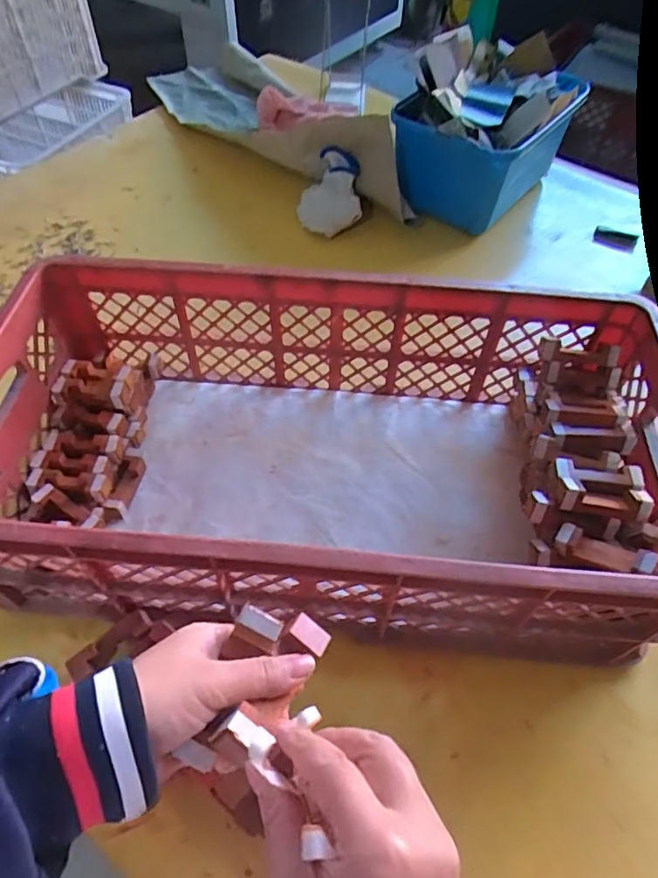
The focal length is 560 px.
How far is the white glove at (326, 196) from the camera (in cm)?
91.3
